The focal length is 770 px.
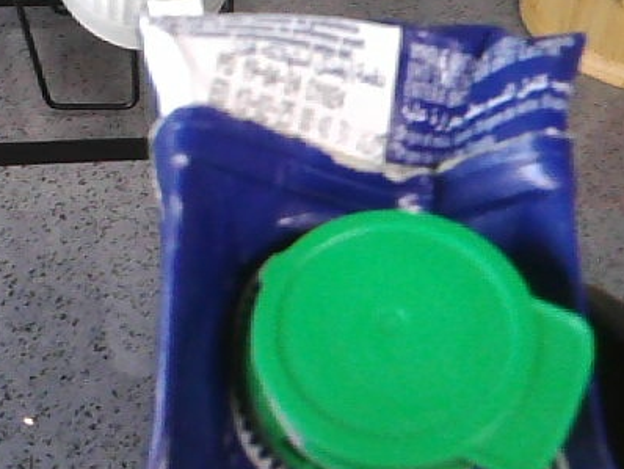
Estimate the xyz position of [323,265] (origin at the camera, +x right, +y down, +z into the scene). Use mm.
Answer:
(1, 3, 85)

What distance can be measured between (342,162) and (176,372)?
32 mm

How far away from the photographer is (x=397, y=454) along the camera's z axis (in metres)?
0.077

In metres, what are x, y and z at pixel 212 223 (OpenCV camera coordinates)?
(-0.012, -0.001, 0.089)

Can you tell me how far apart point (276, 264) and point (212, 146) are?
1.6 centimetres

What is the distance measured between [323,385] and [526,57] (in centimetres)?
4.6

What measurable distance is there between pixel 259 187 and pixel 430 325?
1.01 inches

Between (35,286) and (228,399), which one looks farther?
(35,286)

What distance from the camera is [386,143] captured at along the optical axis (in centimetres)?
9.7

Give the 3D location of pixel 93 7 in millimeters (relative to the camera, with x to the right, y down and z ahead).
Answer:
(-80, -83, 272)

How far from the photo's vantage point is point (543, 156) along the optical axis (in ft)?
0.295

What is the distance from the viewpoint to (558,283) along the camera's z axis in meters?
0.089

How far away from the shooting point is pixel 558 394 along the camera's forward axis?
0.269ft

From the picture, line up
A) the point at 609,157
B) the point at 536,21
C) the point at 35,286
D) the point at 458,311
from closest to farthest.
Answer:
1. the point at 458,311
2. the point at 35,286
3. the point at 609,157
4. the point at 536,21

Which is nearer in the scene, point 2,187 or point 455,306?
point 455,306

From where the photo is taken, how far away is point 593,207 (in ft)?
1.185

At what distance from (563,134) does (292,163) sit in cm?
3.2

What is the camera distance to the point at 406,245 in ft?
0.281

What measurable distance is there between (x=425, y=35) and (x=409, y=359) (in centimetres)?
4.2

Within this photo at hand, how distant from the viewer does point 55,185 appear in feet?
1.136

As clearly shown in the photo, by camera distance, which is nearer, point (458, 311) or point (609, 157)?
point (458, 311)

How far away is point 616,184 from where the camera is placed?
0.371 m

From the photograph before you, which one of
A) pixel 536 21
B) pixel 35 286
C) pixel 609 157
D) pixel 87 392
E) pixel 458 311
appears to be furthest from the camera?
pixel 536 21
